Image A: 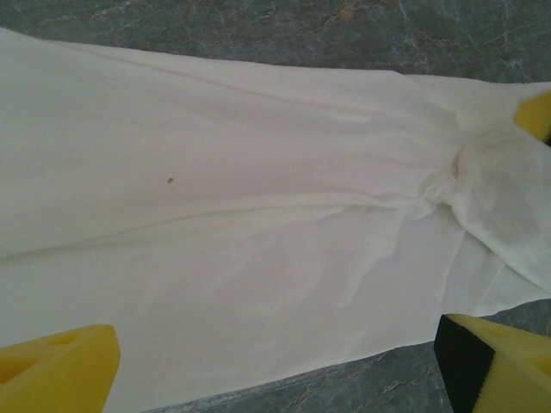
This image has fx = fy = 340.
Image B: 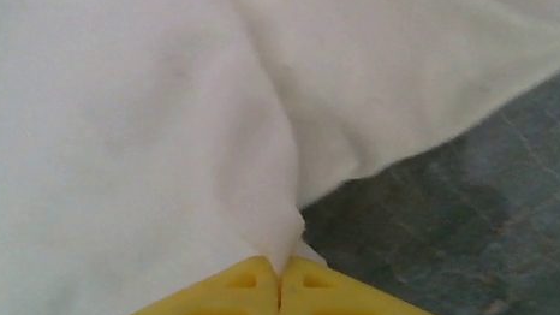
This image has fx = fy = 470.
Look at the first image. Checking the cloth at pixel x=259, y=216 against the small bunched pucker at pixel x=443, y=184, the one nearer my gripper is the cloth.
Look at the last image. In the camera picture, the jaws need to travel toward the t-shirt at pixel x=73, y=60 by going up.
